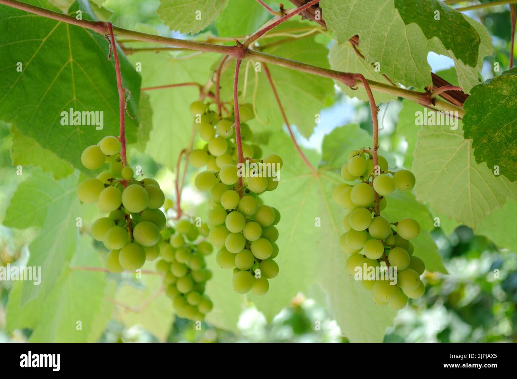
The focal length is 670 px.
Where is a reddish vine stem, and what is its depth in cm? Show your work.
Pixel: (286, 119)
Edge pixels: (262, 65), (313, 172)
Size in pixels = √((313 - 262)² + (172 - 65)²) = 119 px
Physical size ≈ 11.6 cm
Depth = focal length · physical size / size in pixels = 670 · 11.6 / 119 = 65.3 cm
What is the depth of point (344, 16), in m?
0.48
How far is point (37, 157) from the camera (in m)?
0.61
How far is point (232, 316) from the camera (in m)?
0.86
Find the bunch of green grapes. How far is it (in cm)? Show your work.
Pixel: (238, 203)
Edge pixels: (202, 103), (258, 294)
Size in pixels = √((258 - 202)² + (294 - 103)²) = 199 px
Physical size ≈ 14.4 cm
Depth = focal length · physical size / size in pixels = 670 · 14.4 / 199 = 48.5 cm
